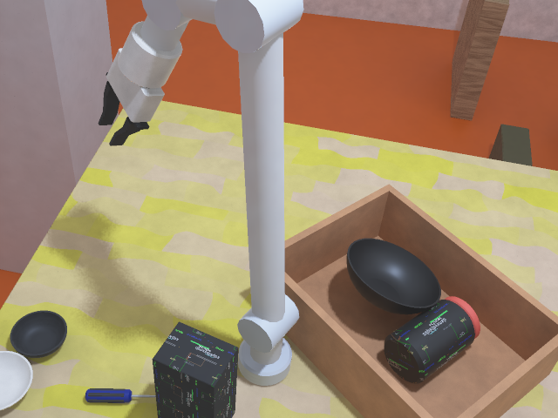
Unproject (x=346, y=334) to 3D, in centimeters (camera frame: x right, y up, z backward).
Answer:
(9.9, -18.5, -104.0)

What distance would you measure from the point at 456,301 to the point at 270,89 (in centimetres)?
55.5

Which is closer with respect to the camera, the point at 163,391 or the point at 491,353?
the point at 163,391

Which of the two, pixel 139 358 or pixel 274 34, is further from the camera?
pixel 139 358

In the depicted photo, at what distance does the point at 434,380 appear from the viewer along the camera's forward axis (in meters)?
1.131

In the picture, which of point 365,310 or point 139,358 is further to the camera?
point 365,310

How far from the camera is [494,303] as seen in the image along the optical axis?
1.174 m

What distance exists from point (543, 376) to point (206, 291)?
57.2cm

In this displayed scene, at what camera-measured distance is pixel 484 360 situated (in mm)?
1166

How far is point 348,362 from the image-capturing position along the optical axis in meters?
1.049

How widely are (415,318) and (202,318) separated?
0.350 m

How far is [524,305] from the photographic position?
3.679 feet

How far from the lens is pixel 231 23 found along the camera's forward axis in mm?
717

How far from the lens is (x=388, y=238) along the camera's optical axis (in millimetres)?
1332

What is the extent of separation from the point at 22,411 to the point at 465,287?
2.415ft

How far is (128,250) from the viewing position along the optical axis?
128.7 centimetres

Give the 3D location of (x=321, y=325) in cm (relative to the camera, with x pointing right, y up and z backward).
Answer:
(6.4, -17.5, -106.8)
